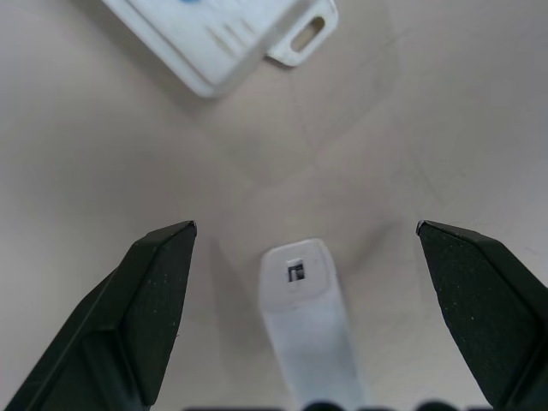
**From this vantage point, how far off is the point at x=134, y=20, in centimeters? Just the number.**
7.6

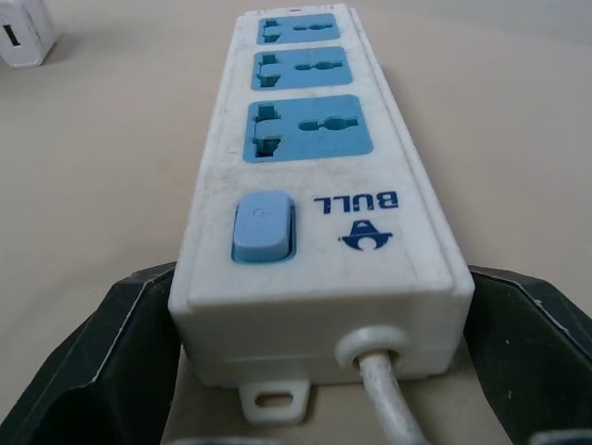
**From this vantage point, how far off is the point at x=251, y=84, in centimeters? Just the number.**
12.6

